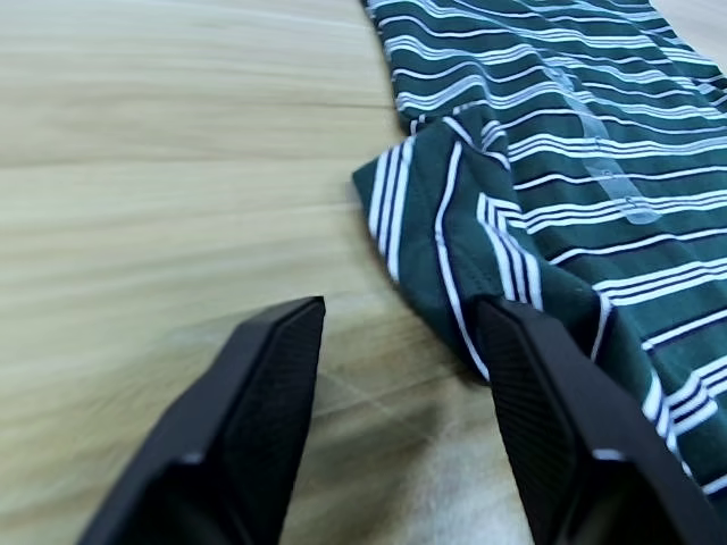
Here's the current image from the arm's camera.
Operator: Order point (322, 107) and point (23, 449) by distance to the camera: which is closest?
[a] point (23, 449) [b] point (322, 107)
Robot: [a]
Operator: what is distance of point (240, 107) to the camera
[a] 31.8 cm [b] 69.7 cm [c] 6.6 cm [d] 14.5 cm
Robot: [d]
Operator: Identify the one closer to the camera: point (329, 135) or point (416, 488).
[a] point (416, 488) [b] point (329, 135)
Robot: [a]
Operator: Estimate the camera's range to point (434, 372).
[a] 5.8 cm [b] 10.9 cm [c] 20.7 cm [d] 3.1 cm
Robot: [b]
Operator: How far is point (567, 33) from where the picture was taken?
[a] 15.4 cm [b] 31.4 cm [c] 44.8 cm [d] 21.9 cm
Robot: [d]
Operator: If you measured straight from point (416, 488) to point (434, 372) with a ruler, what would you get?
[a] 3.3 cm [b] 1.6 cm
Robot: [a]
